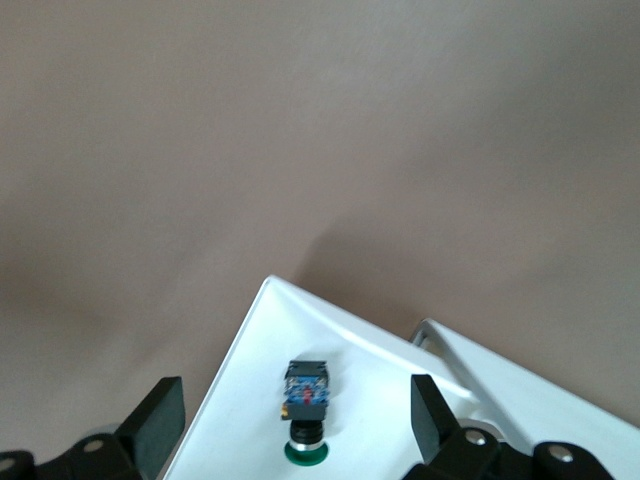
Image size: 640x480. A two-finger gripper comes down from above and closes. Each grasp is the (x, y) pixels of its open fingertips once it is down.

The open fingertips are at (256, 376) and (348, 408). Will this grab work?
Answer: Yes

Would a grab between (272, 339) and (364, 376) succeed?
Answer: No

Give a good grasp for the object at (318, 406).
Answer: [[270, 385], [339, 385]]

